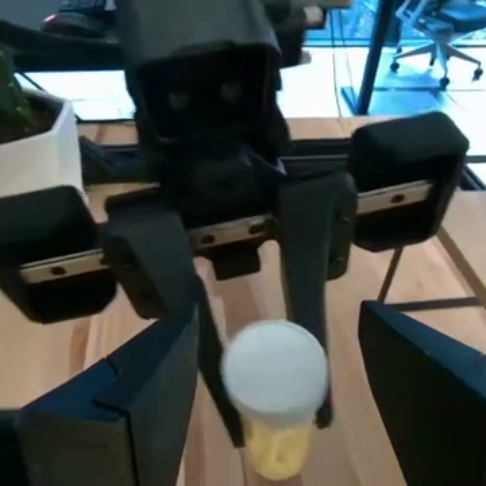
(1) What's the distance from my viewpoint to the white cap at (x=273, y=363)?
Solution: about 4.3 inches
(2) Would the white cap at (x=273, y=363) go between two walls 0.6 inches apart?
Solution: no
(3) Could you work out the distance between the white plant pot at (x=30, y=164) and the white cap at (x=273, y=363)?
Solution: about 16.1 inches
